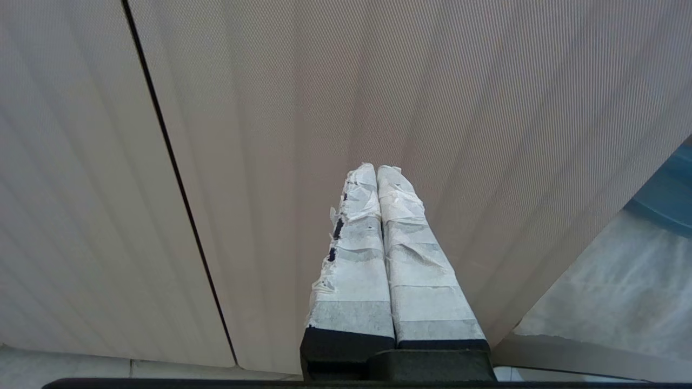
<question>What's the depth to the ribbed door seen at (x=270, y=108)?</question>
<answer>That's 27 cm.</answer>
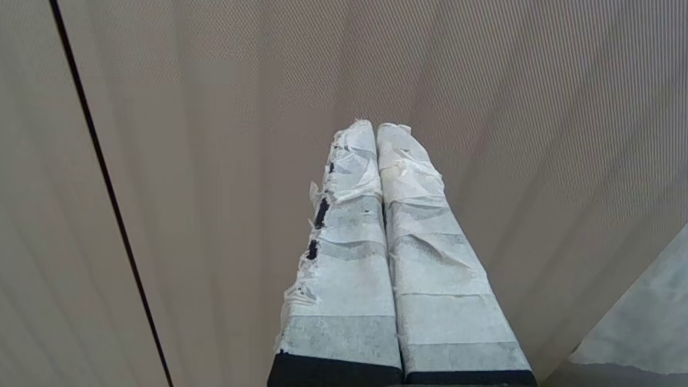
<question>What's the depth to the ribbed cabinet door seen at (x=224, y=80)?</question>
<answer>That's 28 cm.</answer>
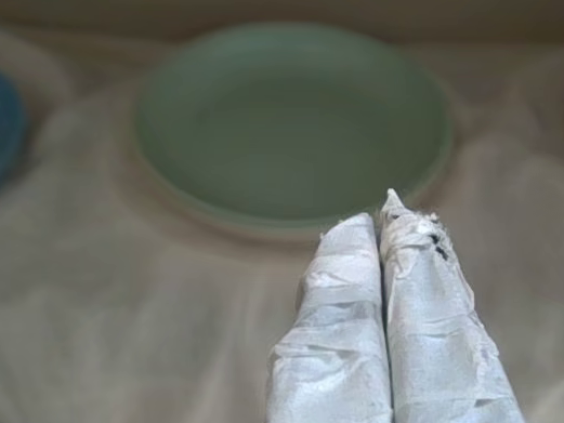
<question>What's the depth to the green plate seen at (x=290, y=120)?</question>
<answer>That's 46 cm.</answer>
